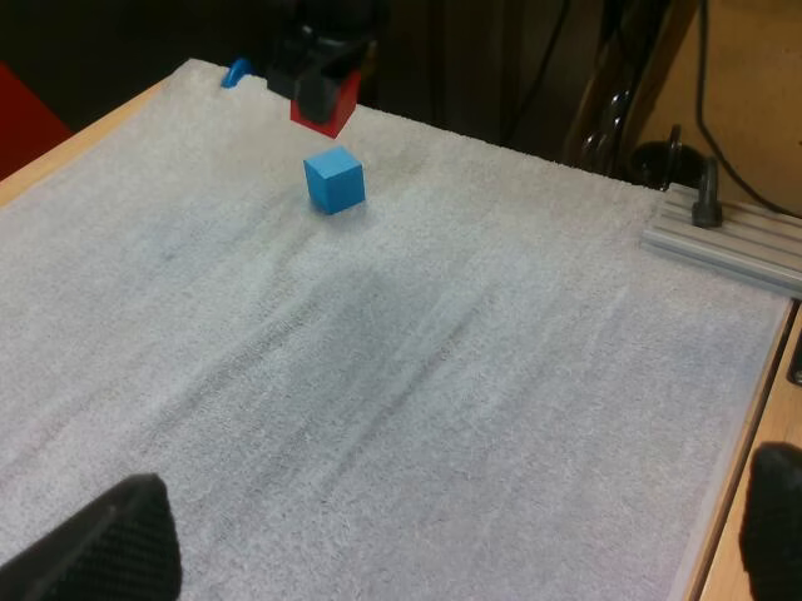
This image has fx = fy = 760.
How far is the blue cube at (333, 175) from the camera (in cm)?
58.3
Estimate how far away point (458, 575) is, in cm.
37.0
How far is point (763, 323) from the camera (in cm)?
48.8
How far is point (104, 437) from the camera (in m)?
0.43
